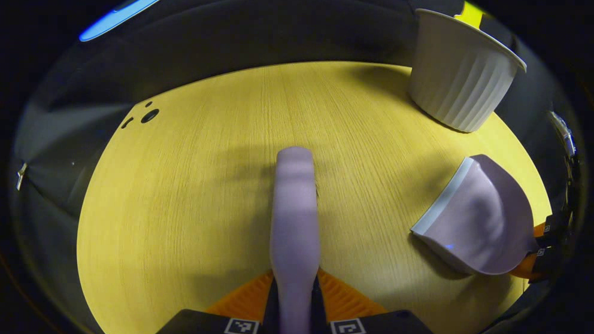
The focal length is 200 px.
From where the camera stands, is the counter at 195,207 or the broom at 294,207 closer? The broom
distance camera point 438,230 About 17.1 cm
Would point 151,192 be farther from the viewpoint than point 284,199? Yep
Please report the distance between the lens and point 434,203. About 19.4 cm
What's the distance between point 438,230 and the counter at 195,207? About 30.5 cm
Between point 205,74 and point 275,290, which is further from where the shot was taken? Point 205,74
